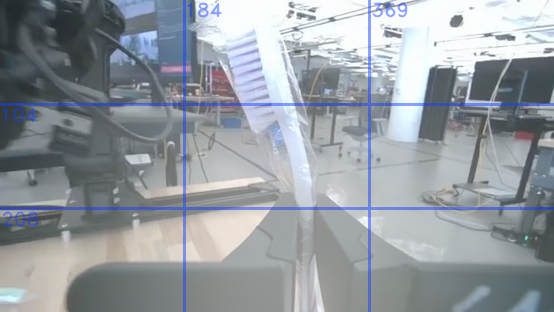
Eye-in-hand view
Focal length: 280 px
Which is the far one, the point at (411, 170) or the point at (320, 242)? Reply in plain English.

That's the point at (411, 170).

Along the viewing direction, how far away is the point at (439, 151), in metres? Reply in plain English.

The camera is 5.53 m from the point at (439, 151).

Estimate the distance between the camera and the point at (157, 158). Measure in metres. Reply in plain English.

Close to 3.53 m.

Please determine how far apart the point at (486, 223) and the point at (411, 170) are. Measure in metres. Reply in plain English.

approx 1.68 m

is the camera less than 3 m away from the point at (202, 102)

No

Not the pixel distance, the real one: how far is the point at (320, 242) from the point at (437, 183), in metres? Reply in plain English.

Estimated: 4.33 m.

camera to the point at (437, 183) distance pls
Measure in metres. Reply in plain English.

It's roughly 3.81 m from the lens.

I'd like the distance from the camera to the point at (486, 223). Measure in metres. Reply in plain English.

2.72 m or so.

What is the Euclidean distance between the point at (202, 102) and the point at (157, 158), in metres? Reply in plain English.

~2.47 m

